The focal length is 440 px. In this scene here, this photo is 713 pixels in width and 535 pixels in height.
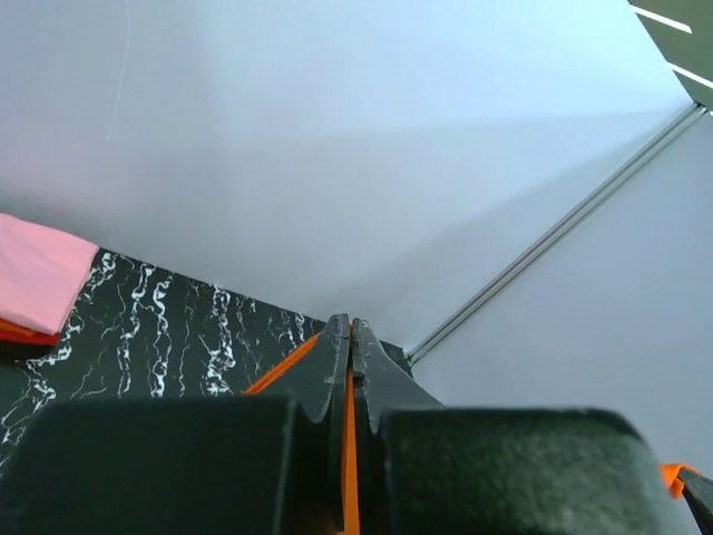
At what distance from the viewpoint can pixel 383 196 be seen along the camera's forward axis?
91.9 cm

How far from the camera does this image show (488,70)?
77.4 centimetres

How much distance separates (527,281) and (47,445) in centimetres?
120.0

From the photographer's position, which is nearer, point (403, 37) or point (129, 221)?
point (403, 37)

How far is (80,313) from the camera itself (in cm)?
72.9

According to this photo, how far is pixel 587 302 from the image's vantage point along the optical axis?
1.001m

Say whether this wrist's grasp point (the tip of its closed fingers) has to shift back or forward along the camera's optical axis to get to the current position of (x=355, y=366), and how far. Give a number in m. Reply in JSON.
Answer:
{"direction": "back", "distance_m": 0.050}

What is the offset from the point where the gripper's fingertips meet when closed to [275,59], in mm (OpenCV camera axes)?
(-128, -354, 533)

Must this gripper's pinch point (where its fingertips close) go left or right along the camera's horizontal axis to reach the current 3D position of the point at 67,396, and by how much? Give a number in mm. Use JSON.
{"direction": "left", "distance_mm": 422}

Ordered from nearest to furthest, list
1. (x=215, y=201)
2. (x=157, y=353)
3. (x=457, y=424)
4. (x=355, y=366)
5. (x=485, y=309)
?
(x=457, y=424) < (x=355, y=366) < (x=157, y=353) < (x=215, y=201) < (x=485, y=309)

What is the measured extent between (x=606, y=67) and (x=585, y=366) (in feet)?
2.026

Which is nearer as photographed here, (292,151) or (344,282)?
(292,151)

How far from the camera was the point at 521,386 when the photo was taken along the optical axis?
1.058 meters

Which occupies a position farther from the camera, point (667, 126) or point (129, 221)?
point (667, 126)

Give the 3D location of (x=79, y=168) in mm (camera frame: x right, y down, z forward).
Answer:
(-475, -175, 733)

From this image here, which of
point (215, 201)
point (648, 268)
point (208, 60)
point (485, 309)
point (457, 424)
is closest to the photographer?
point (457, 424)

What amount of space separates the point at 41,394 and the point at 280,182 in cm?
51.1

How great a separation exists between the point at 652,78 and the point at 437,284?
0.642 meters

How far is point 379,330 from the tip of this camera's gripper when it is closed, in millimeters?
1109

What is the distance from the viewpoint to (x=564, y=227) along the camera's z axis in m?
1.086

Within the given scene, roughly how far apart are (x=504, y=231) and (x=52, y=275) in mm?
937

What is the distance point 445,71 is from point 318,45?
22.9 cm

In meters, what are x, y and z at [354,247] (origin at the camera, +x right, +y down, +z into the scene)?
(-0.008, -0.054, 1.002)

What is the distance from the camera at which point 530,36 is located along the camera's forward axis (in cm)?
74.6

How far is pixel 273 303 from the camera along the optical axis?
1.071m

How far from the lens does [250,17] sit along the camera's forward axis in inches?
24.96

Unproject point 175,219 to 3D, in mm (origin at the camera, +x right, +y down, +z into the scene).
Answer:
(-357, -103, 845)
